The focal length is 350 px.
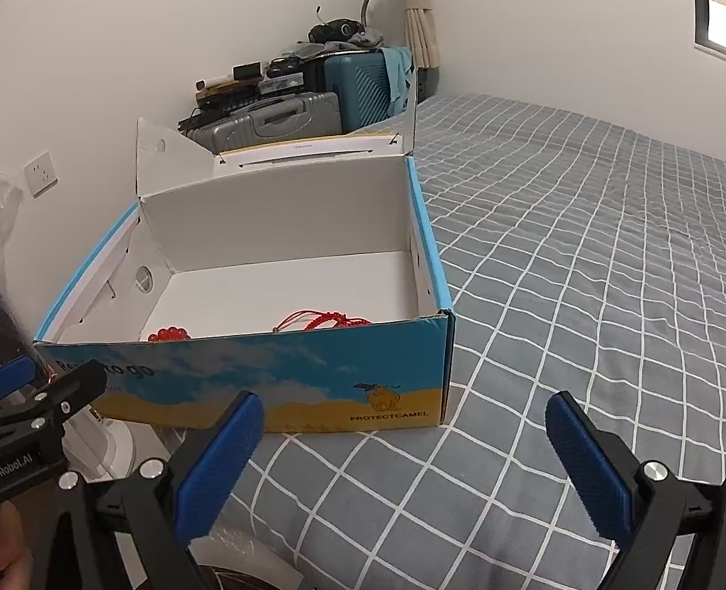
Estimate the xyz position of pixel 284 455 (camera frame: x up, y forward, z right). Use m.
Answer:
(-0.116, 0.231, -0.060)

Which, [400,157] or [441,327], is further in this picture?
[400,157]

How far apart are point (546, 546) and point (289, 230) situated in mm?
383

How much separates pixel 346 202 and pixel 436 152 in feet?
1.644

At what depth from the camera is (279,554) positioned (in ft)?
0.640

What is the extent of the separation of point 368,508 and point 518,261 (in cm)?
31.2

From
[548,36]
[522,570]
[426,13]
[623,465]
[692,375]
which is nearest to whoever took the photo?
[623,465]

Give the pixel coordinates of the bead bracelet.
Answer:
(170, 334)

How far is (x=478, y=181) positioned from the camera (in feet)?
1.991

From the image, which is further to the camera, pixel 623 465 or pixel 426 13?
pixel 426 13

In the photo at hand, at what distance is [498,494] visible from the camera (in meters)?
0.188

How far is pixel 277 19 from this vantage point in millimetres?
882

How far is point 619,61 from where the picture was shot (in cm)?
70.2

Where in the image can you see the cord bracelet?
(324, 318)

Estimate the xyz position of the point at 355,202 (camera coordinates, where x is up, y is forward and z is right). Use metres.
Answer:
(0.099, 0.364, -0.010)

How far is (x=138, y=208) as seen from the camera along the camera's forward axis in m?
0.351

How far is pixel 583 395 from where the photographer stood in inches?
9.21

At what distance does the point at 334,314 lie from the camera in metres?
0.328

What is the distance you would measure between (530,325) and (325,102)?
0.900 metres

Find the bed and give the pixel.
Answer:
(626,271)
